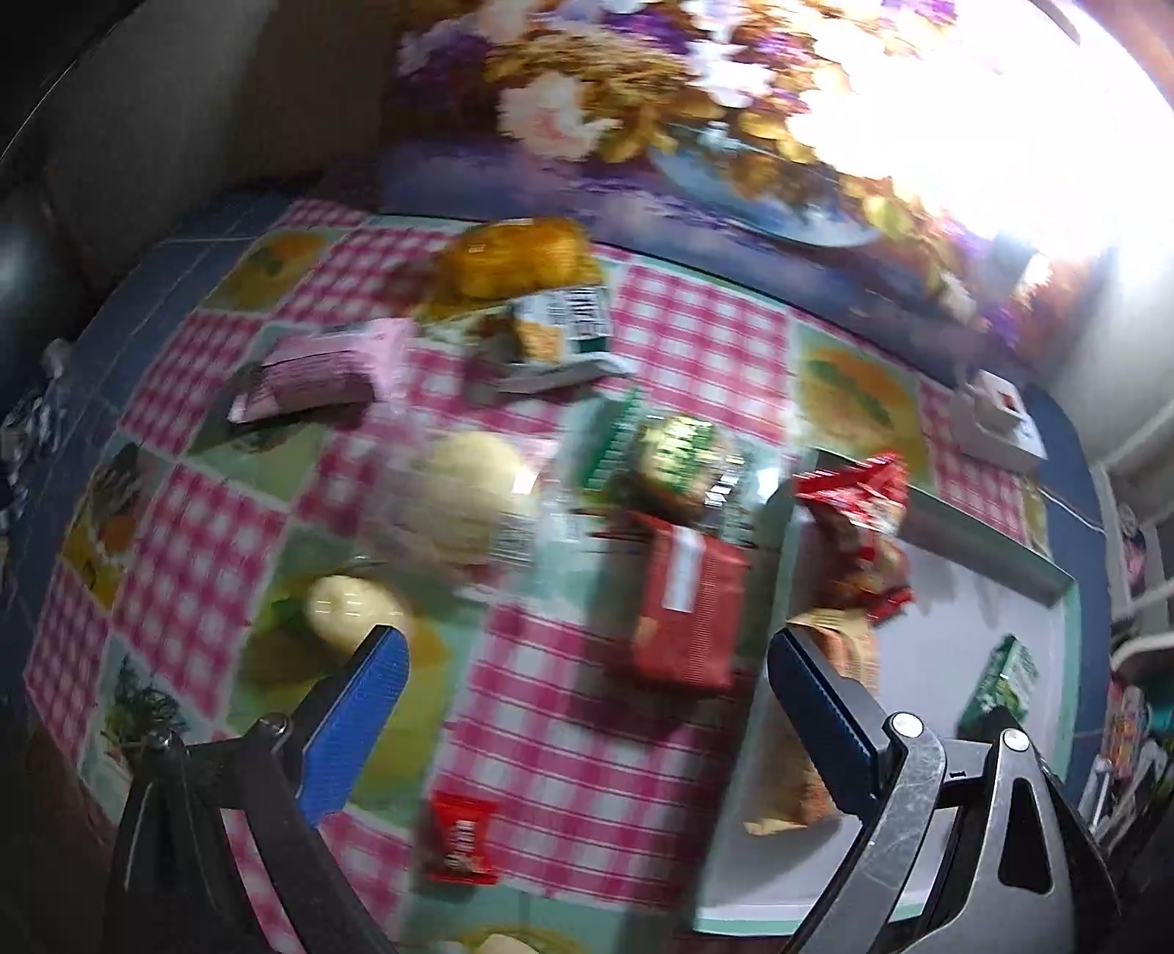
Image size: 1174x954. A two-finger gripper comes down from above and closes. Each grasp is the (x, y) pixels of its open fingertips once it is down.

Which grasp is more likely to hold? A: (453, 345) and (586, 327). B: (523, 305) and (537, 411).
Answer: B

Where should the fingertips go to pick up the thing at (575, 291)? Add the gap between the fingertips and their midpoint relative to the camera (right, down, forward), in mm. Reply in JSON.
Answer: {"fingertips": [[492, 355], [623, 346]], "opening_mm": 75, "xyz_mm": [-15, -88, 246]}

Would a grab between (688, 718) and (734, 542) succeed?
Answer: Yes

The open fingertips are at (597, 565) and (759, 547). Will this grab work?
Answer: No

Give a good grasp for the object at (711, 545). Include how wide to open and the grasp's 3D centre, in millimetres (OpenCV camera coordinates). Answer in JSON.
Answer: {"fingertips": [[671, 717], [708, 528]], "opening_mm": 89, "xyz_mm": [48, 51, 192]}

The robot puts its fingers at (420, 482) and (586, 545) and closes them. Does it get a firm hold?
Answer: No

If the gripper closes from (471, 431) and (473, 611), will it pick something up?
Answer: Yes

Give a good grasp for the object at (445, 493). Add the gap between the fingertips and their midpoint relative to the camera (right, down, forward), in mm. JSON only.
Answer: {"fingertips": [[367, 539], [558, 536]], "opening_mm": 89, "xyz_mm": [-56, 15, 195]}

